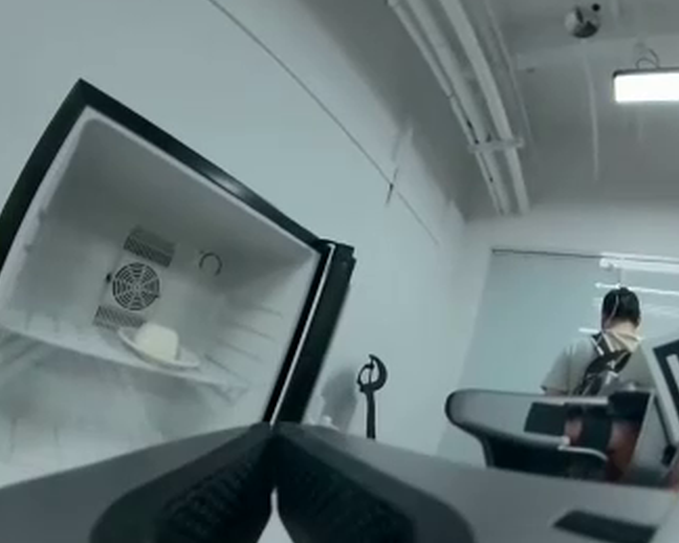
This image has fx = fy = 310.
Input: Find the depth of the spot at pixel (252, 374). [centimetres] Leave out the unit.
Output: 47.2
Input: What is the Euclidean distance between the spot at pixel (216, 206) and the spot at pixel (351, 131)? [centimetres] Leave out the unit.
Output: 141.3
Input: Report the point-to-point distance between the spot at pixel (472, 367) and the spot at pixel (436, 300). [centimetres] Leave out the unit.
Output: 63.0
